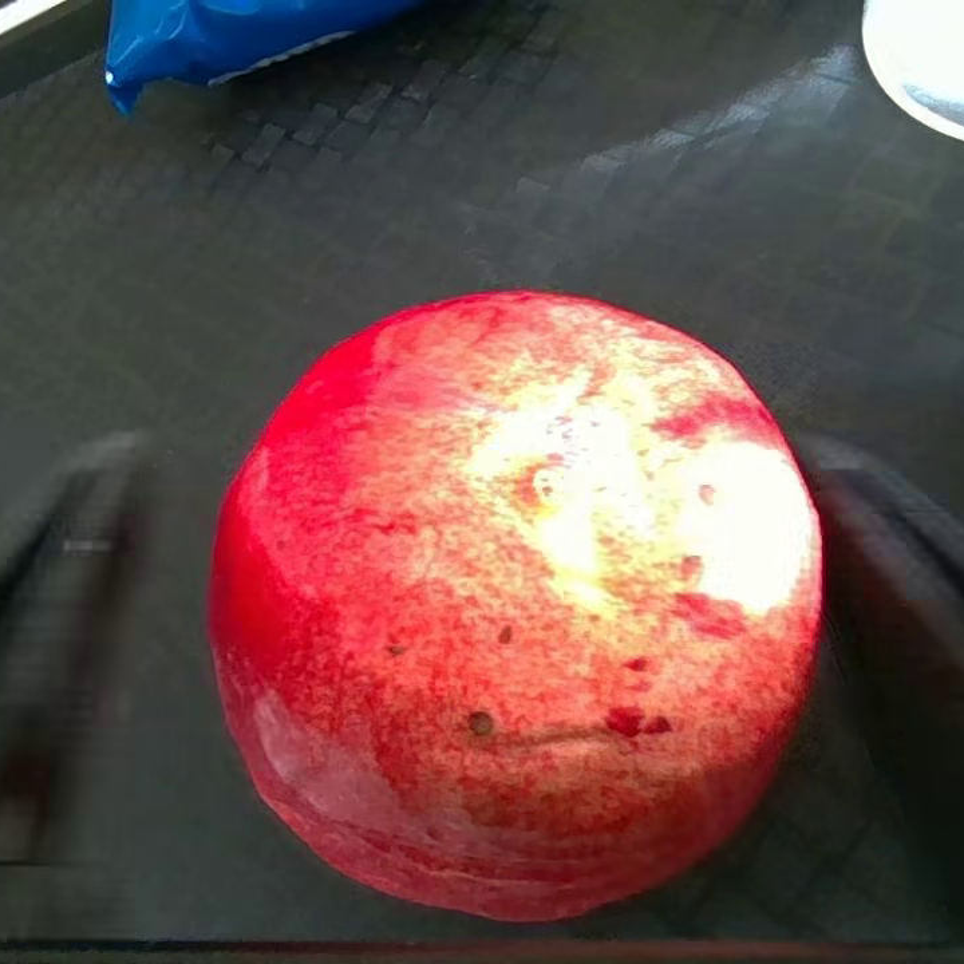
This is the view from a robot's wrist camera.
- How wide is the round red apple, so I know how far to open the claw?
- My estimate is 6.5 centimetres.
